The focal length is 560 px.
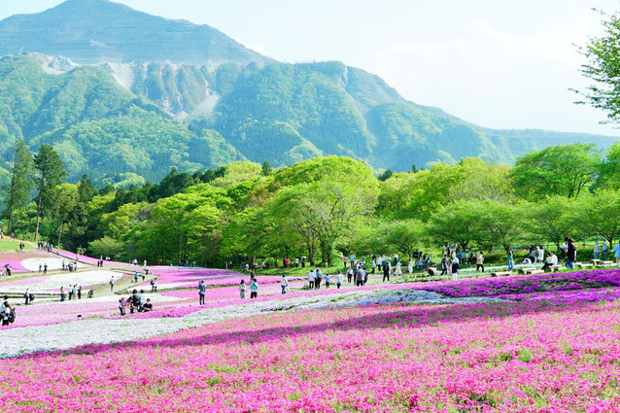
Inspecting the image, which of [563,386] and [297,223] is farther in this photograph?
[297,223]

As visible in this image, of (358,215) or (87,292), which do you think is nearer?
(87,292)

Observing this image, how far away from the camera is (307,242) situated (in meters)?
71.0

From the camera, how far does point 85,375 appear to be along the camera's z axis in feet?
44.7

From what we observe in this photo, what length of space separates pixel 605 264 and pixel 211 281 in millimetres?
36939

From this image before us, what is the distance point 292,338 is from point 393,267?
38.1m

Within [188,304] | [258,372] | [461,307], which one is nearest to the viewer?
[258,372]

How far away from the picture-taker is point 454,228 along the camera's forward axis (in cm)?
5515

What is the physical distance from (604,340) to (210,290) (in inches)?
1625

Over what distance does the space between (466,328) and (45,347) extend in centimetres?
1499

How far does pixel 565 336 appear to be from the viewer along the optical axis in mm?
13990

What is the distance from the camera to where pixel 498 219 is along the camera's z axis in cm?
5281

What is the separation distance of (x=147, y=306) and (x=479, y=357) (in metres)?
26.8

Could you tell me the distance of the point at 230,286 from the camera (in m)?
54.1

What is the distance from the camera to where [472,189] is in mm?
71489

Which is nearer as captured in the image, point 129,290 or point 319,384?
point 319,384

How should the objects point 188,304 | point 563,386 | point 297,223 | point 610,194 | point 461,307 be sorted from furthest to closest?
point 297,223
point 610,194
point 188,304
point 461,307
point 563,386

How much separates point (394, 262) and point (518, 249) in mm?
13213

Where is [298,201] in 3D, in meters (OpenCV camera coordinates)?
(-1.49, -0.58, 68.35)

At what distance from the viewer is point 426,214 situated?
73793mm

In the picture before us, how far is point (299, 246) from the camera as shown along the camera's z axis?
76190mm

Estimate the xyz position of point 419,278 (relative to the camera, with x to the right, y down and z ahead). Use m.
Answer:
(7.84, 5.24, 41.54)

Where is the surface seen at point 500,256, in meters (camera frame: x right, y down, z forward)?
(17.17, 4.50, 52.52)
